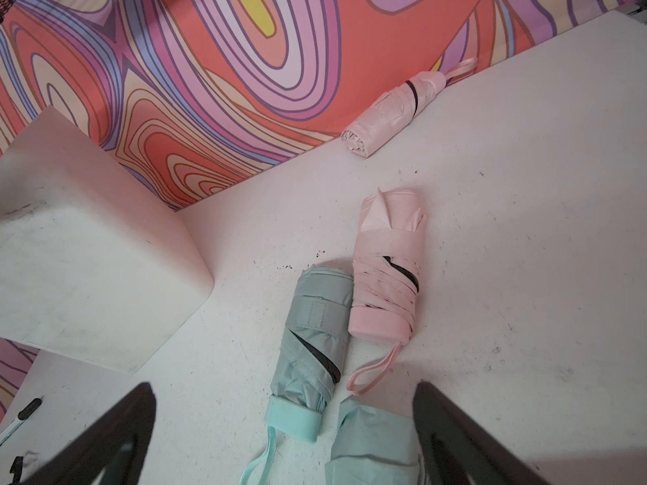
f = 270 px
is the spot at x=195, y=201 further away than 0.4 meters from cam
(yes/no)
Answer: Yes.
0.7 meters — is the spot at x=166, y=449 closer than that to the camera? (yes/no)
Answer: Yes.
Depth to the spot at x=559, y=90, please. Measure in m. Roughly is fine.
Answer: 0.36 meters.
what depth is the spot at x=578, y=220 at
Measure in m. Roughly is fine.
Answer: 0.28 meters.
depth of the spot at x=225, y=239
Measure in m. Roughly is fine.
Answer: 0.48 meters.
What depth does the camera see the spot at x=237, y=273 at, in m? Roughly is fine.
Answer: 0.42 meters.
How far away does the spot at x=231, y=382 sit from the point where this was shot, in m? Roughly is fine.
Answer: 0.32 meters.
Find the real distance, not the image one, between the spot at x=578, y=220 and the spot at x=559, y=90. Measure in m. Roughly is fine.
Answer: 0.18 meters.
